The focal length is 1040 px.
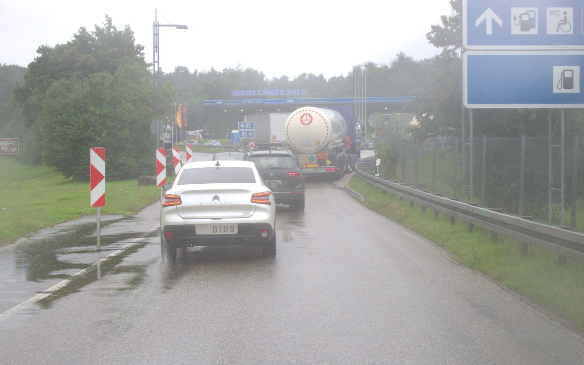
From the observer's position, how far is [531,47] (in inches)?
920

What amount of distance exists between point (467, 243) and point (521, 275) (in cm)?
434

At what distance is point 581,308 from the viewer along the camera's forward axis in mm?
10467

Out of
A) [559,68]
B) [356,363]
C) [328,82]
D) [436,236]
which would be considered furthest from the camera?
[328,82]

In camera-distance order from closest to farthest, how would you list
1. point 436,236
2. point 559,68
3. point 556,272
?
point 556,272 < point 436,236 < point 559,68

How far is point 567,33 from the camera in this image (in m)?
23.3

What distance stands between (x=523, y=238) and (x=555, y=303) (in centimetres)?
319

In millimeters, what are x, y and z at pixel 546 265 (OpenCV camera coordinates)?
(3433, 1147, 13958)

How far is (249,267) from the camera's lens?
49.1 ft

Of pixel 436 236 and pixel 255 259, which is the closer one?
pixel 255 259

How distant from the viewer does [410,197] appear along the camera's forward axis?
2924 centimetres

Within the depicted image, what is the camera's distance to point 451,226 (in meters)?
20.7

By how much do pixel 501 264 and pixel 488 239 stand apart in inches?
123

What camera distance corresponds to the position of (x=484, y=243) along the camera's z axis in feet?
56.7

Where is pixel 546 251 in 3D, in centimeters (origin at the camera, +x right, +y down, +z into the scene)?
(367, 104, 1494)

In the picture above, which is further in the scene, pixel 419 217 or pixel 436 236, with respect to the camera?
pixel 419 217

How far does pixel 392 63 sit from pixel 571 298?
13.2 meters

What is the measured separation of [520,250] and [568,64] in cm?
901

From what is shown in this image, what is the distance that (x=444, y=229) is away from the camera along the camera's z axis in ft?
66.8

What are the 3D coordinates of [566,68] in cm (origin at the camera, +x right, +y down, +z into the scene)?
(619, -244, 2332)

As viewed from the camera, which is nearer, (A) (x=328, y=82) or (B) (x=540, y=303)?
(B) (x=540, y=303)

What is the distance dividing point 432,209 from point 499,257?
8397 mm

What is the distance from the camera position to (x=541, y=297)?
1150 centimetres
